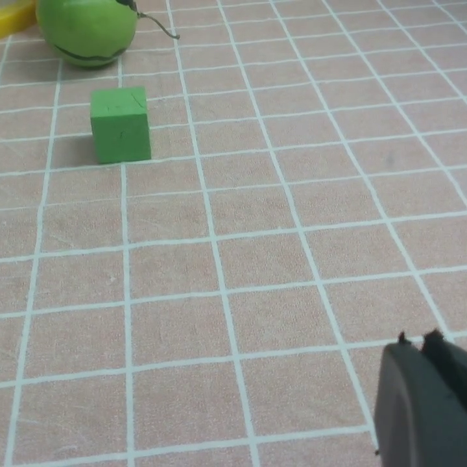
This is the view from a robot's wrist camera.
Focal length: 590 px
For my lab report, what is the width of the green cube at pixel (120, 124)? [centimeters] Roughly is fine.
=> 4 centimeters.
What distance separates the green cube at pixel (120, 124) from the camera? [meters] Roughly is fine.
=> 0.36 meters.
